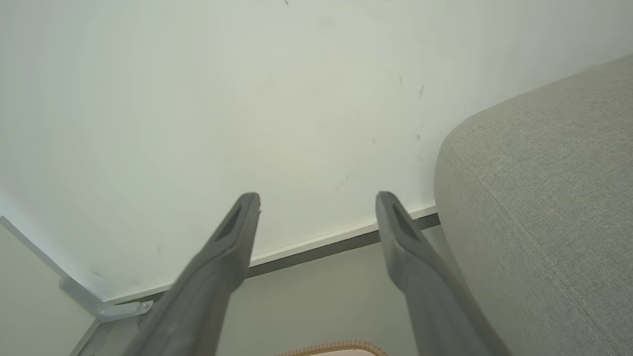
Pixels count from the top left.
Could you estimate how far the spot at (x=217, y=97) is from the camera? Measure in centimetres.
Close to 60 centimetres.
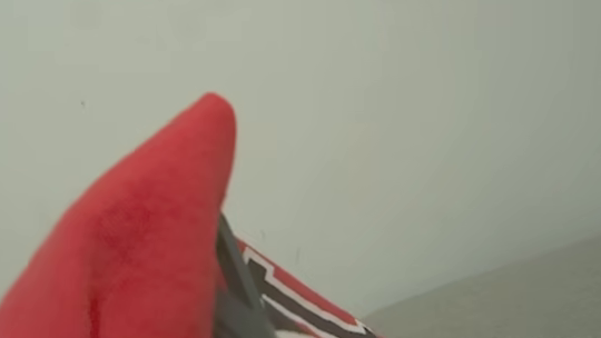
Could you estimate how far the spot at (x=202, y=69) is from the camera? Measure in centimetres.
Close to 56 centimetres.
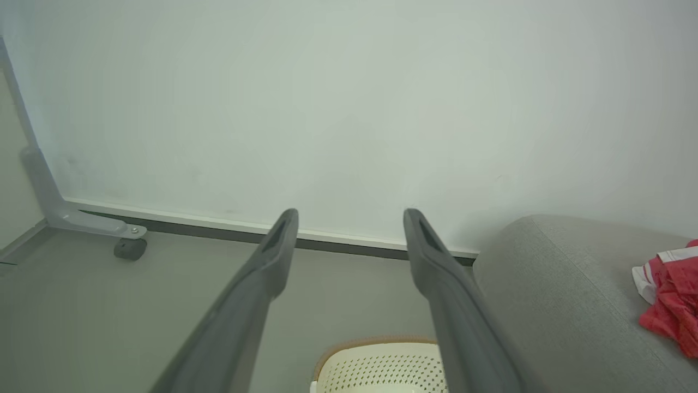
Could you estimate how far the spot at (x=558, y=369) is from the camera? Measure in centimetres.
Close to 46 centimetres.
